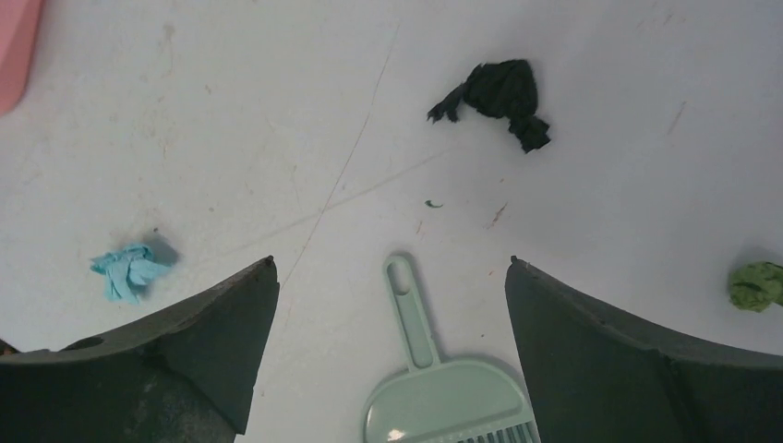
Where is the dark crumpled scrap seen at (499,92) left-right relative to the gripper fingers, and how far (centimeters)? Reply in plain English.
The left/right gap between the gripper fingers and the dark crumpled scrap seen at (499,92) measures 7 centimeters to the right.

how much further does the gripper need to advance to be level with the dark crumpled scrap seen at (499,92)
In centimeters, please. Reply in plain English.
Measured along the approach axis, the fingertips are short of the dark crumpled scrap seen at (499,92) by 16 centimeters.

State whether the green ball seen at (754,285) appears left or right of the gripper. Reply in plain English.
To grasp the green ball seen at (754,285), the jaws have to slide right.

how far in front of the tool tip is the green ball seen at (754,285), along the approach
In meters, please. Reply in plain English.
The green ball seen at (754,285) lies ahead of the gripper tips, along the gripper axis, by 0.04 meters.

